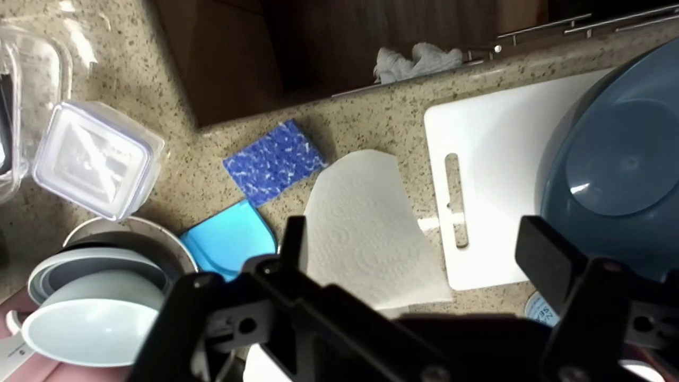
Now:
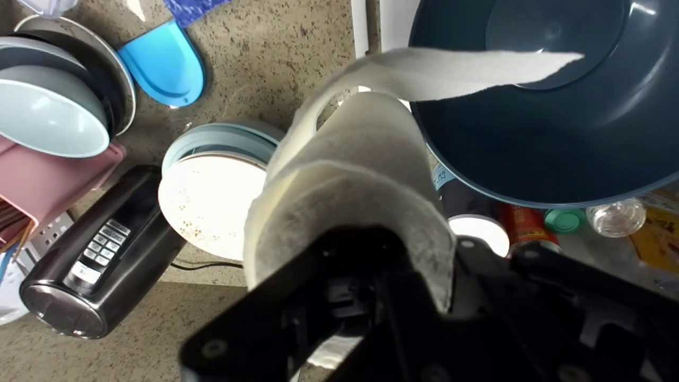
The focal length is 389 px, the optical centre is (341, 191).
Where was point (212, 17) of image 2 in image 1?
[286, 192]
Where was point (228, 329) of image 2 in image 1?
on the gripper
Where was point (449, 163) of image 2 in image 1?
hidden
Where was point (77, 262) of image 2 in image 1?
out of view
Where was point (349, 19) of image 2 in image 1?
[428, 176]
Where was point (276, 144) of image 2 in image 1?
hidden
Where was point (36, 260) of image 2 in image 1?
out of view
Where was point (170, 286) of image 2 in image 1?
out of view
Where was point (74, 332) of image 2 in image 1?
out of view
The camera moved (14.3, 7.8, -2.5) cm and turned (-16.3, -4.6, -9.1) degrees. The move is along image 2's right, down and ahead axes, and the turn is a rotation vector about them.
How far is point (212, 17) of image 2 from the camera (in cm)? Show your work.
Same point in image 1: (286, 192)
Lens distortion: small
With the camera's turn undone = (286, 192) rotated by (16.3, 4.6, 9.1) degrees = (326, 73)
Disparity in x = 326 − 212 = 114 px
Pixels from centre = 326 − 341 = -15 px
Depth = (focal length × move right − pixels from centre × move ahead) ÷ disparity = (389 × 14.3 − (-15) × (-2.5)) ÷ 114 = (5562.7 − 37.5) ÷ 114 = 5525.2 ÷ 114 = 48.5 cm
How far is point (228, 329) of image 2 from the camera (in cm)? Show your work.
Same point in image 1: it moves with the camera, so can't triangulate
Depth ≈ 8.9 cm
